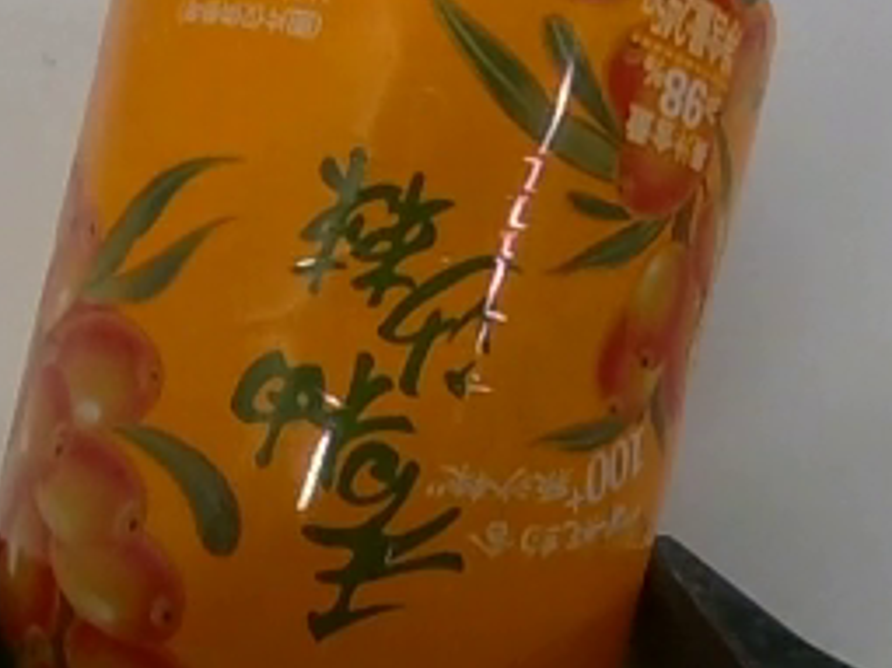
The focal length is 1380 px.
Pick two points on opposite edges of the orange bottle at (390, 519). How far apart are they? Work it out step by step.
Actual size ≈ 5.7 cm
Opposite edges: (14, 430), (637, 578)
Size in pixels = √((637 - 14)² + (578 - 430)²) = 640 px
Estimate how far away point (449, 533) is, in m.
0.111
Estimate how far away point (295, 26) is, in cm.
10.8
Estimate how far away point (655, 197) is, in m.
0.114
